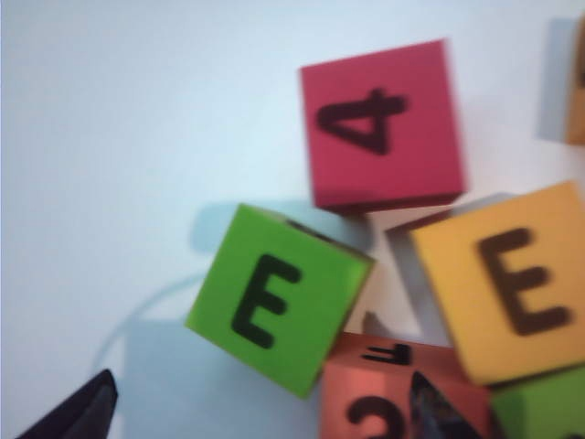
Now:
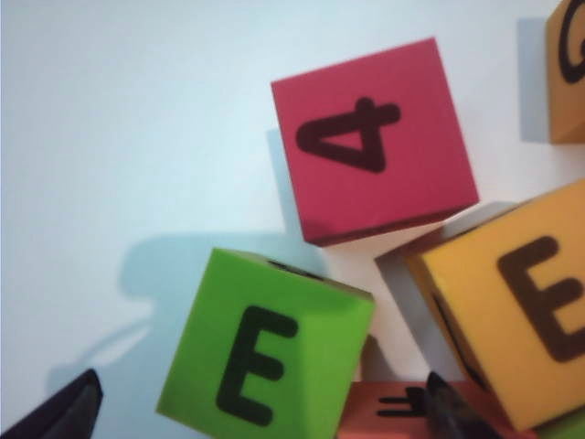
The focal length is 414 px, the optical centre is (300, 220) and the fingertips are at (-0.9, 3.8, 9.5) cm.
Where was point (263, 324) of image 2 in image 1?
[273, 270]
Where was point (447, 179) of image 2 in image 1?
[440, 168]
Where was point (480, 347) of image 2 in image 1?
[449, 313]
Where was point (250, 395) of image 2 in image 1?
[258, 323]
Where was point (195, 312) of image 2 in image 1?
[220, 253]
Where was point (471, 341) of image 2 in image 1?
[442, 307]
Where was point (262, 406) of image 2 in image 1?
[266, 333]
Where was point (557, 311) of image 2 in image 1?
[522, 292]
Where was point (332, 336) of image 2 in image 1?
[328, 287]
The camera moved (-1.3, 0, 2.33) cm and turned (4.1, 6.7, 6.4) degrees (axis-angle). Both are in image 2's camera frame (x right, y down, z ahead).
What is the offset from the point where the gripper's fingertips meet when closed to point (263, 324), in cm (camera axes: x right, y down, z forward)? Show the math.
In image 1: (273, 270)
Lens distortion: small
With the camera's turn undone = (273, 270) rotated by (-4.1, -6.7, -6.4) degrees = (231, 307)
Shift in x = 231 - 263 = -32 px
Pixels from centre = 231 - 300 = -69 px
Depth = (focal length × move right - pixels from centre × move ahead) / shift = (414 × (-1.3) - (-69) × 2.33) / (-32) = (-538.2 - (-160.77)) / (-32) = -377.43 / (-32) = 11.8 cm
Right of the camera = (x - centre x) × depth / focal length = (263 - 300) × 11.8 / 414 = -1.1 cm
Down from the camera = (y - centre y) × depth / focal length = (324 - 220) × 11.8 / 414 = 3.0 cm
From the fingertips = (right, down, depth) - fingertips = (-1.1, 3.0, 11.8) - (-0.9, 3.8, 9.5) = (-0.2, -0.8, 2.3) cm
If I closed now, would that point be between the fingertips? no
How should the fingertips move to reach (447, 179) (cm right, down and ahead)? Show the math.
In image 1: (440, 168)
Lens distortion: small
With the camera's turn undone = (440, 168) rotated by (-4.1, -6.7, -6.4) degrees = (382, 187)
Shift in x = 382 - 447 = -65 px
Pixels from centre = 382 - 300 = 82 px
Depth = (focal length × move right - pixels from centre × move ahead) / shift = (414 × (-1.3) - 82 × 2.33) / (-65) = (-538.2 - 191.06) / (-65) = -729.26 / (-65) = 11.2 cm
Right of the camera = (x - centre x) × depth / focal length = (447 - 300) × 11.2 / 414 = 4.0 cm
Down from the camera = (y - centre y) × depth / focal length = (179 - 220) × 11.2 / 414 = -1.1 cm
From the fingertips = (right, down, depth) - fingertips = (4.0, -1.1, 11.2) - (-0.9, 3.8, 9.5) = (4.9, -4.9, 1.7) cm
If I closed now, would that point be between the fingertips? no
